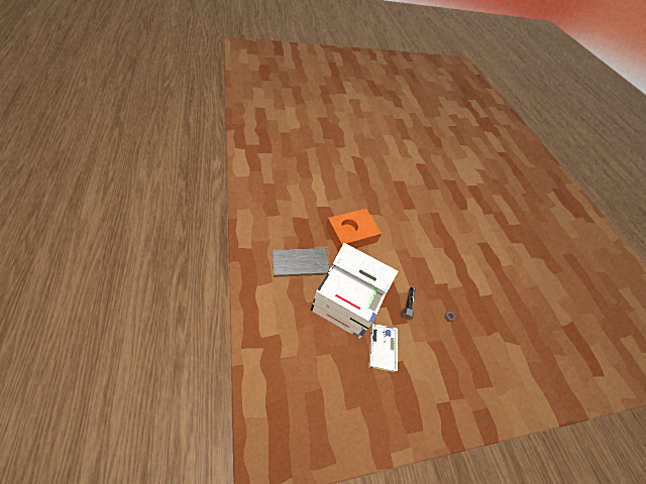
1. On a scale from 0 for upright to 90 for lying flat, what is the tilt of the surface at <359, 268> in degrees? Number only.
55
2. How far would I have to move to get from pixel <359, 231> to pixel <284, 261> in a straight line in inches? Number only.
6.4
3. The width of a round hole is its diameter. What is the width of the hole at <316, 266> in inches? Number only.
0.7
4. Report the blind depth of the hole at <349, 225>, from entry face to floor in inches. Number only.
0.7
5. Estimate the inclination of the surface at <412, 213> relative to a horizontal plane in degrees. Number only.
0
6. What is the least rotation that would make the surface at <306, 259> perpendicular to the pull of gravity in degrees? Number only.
1
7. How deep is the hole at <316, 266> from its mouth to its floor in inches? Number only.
0.2
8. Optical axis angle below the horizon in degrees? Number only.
54
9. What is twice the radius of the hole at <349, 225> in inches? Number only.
1.3
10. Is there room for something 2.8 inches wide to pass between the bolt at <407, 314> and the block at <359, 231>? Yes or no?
Yes
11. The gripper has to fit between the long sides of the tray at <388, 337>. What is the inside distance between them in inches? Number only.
1.6
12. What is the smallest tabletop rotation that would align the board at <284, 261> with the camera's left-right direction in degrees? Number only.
8
